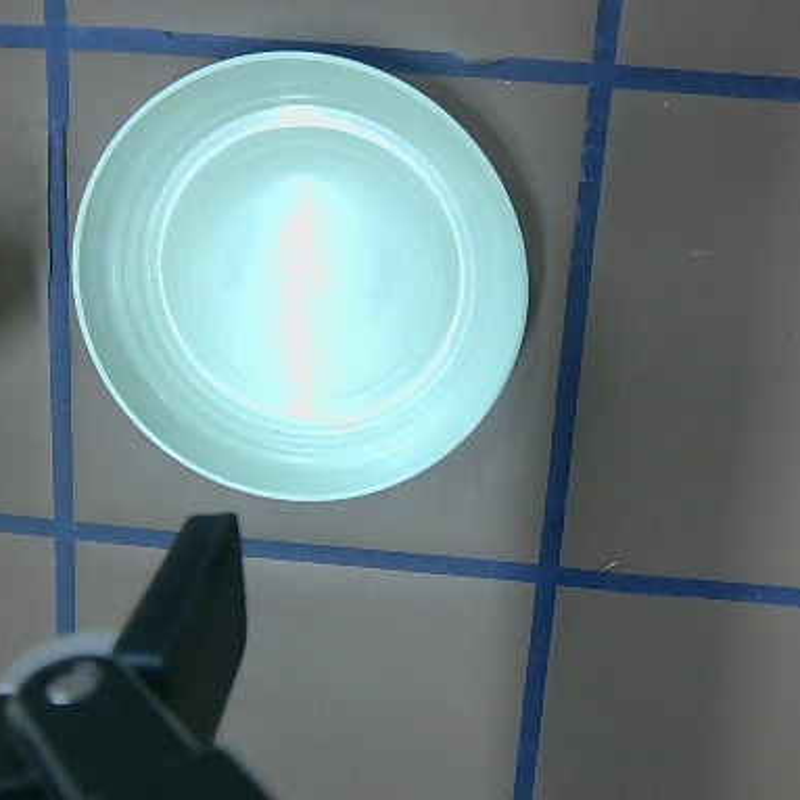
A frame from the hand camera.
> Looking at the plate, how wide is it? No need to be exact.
20 cm
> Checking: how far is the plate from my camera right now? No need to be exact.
44 cm
